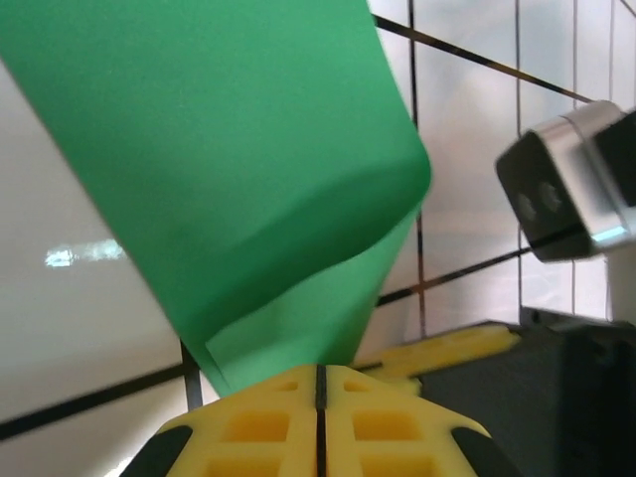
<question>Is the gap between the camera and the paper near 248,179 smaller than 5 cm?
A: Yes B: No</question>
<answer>B</answer>
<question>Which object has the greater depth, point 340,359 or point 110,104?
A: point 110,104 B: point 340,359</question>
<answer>B</answer>
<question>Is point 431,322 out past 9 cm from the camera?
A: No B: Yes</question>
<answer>B</answer>
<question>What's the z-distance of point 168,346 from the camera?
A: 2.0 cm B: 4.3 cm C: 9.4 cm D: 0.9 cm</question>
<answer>C</answer>
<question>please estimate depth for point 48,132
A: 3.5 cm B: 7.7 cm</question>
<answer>B</answer>
